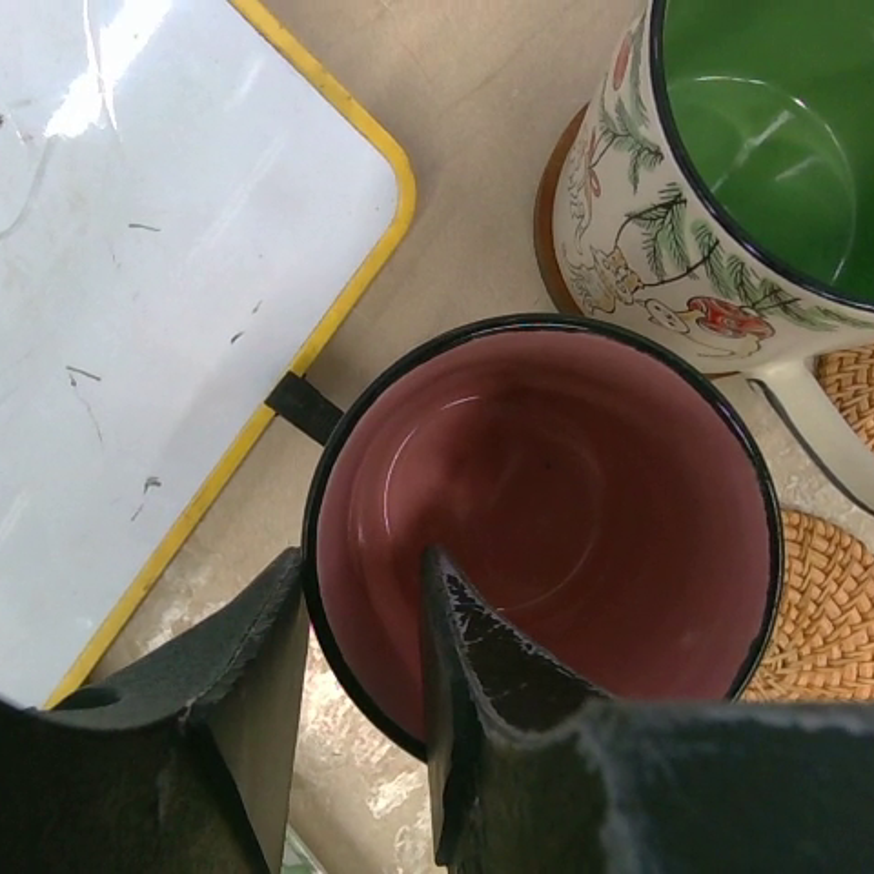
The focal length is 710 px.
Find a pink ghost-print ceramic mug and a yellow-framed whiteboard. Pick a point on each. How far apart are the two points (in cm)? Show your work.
Pink ghost-print ceramic mug: at (543, 510), depth ≈ 18.1 cm
Yellow-framed whiteboard: at (31, 274), depth ≈ 18.9 cm
Gap in the image plane ≈ 14.9 cm
Depth gap = 18.9 - 18.1 = 0.8 cm
Straight-line distance = √(gap in the image plane² + depth gap²) = √(14.9² + 0.8²) = 14.9 cm
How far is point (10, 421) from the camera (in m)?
0.197
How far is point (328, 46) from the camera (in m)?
0.253
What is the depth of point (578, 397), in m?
0.156
